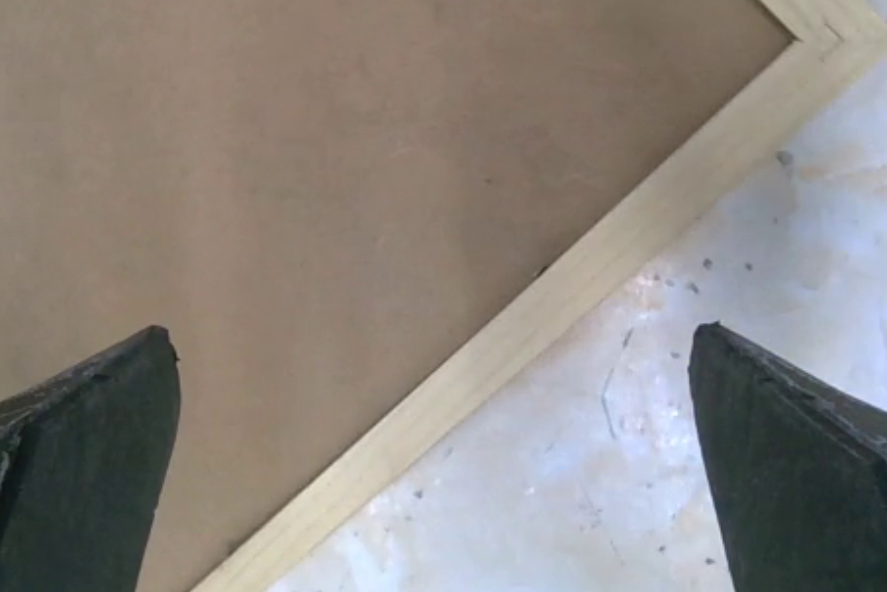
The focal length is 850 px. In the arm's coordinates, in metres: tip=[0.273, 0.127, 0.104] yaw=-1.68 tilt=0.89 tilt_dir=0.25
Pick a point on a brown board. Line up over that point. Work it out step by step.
Brown board: pixel (216, 38)
Spot straight below the gripper: (572, 285)
Offset right in the picture ≈ -0.115 m
Offset up in the picture ≈ 0.073 m
Picture right, in the arm's axes = (cos(yaw), sin(yaw)) = (cos(-1.68), sin(-1.68)) = (-0.109, -0.994)
Picture up, in the arm's axes = (-sin(yaw), cos(yaw)) = (0.994, -0.109)
Move = offset right × picture right + offset up × picture up = -0.115 × (-0.109, -0.994) + 0.073 × (0.994, -0.109) = (0.085, 0.106) m
Target = tip + move = (0.273, 0.127) + (0.085, 0.106) = (0.358, 0.233) m
Distance to move = √(0.085² + 0.106²) = 0.136 m
Lined up before the move (within 0.02 m)? 0.136 ≥ 0.02, so no
